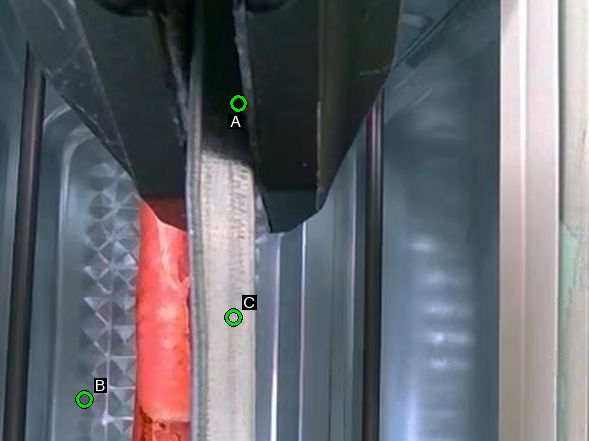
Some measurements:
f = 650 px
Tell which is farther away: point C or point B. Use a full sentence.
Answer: Of the pair point C and point B, the one farther out is point B.
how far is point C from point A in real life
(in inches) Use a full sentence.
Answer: Measured point to point, point A and point C are 0.9 inches apart.
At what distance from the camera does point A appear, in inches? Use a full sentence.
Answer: The range from the camera to point A is 2.7 inches.
